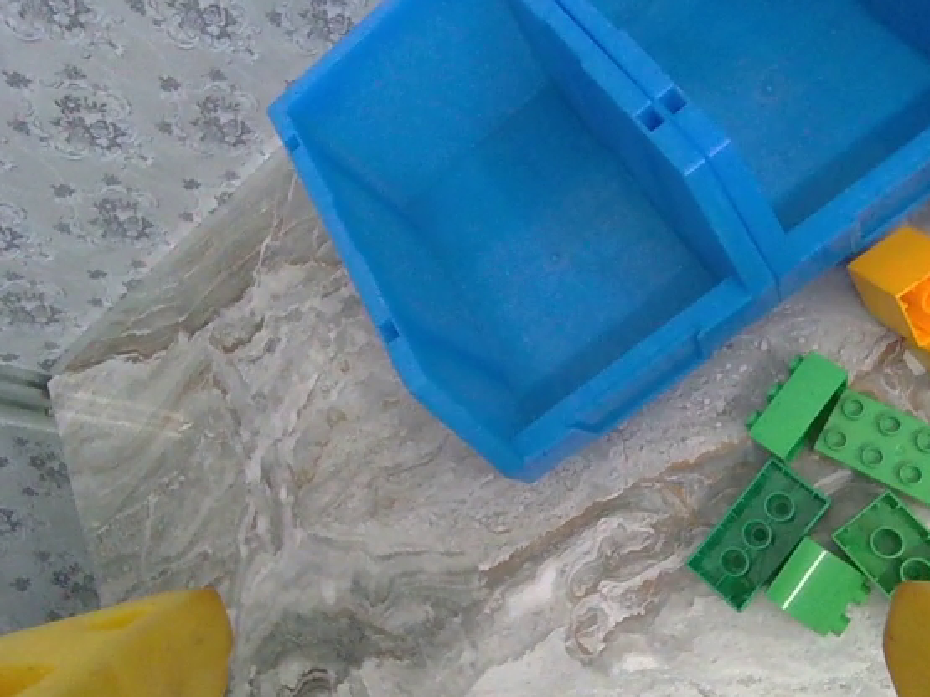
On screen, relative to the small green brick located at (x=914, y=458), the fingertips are lower.
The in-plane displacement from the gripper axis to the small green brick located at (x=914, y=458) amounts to 16 centimetres right and 8 centimetres down.
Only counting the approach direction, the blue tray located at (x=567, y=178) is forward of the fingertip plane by 35 centimetres.
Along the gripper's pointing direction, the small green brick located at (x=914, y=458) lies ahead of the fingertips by 17 centimetres.
